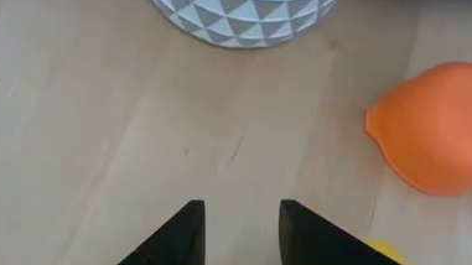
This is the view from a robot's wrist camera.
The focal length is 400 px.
how far is the orange plastic measuring cup located at 449,124 off the gripper centerline, left or right? -> 0.111 m to the right
If we only count the gripper's forward direction, how far is the orange plastic measuring cup located at 449,124 from the fingertips? -> 0.093 m
